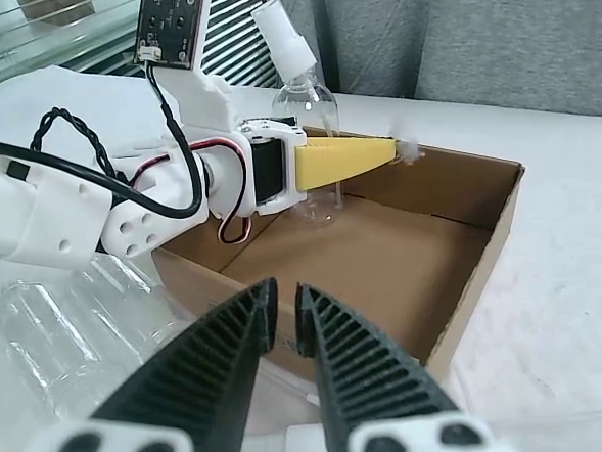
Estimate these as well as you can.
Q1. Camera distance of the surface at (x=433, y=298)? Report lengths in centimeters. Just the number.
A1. 26.9

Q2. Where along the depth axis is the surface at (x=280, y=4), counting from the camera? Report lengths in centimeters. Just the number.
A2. 26.0

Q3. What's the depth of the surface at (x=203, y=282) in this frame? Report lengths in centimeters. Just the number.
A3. 23.2

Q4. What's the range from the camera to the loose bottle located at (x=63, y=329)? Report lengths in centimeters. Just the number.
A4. 28.4

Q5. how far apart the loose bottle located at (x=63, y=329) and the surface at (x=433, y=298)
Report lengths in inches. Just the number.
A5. 8.8

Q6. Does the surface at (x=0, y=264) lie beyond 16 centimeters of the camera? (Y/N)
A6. Y

